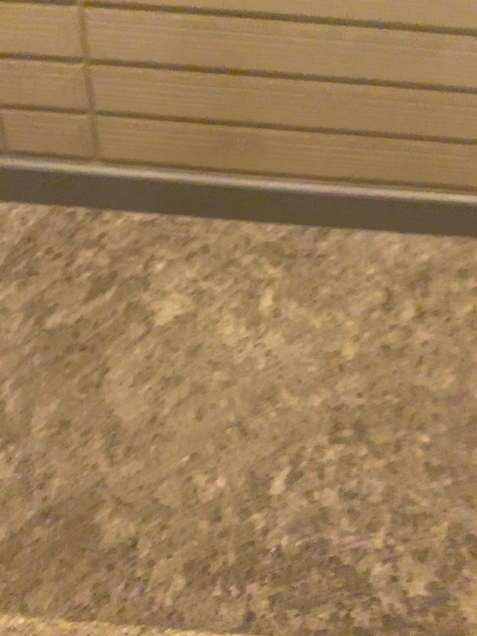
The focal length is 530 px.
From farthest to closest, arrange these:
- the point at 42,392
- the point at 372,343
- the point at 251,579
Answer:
the point at 372,343 > the point at 42,392 > the point at 251,579

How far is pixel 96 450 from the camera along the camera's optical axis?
7.04 feet

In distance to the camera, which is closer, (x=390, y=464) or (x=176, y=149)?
(x=390, y=464)

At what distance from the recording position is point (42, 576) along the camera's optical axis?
1737 mm

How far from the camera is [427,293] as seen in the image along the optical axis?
320 centimetres

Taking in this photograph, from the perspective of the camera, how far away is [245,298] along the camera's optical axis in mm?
3045

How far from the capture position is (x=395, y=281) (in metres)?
3.30

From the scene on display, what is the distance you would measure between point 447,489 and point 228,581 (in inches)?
37.3

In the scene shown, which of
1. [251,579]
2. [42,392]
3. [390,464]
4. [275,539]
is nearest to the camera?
[251,579]

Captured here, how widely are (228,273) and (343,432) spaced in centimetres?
131

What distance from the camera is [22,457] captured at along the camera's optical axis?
2102 mm

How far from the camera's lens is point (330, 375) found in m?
2.58

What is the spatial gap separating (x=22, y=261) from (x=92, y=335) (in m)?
0.86

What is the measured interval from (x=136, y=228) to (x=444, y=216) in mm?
2115

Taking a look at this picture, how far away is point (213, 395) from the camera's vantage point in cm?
243

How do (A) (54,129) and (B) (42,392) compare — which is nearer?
(B) (42,392)

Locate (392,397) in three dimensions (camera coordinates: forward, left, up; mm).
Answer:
(2482, -729, -406)

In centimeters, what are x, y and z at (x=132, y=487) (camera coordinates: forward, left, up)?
(202, 41, -67)

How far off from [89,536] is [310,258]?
2.18m

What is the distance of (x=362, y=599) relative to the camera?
1.75 metres

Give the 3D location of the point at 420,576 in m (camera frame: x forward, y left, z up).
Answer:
(1.82, -0.63, -0.91)

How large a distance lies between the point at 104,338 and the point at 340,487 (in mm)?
1367

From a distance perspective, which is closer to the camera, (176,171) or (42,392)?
(42,392)
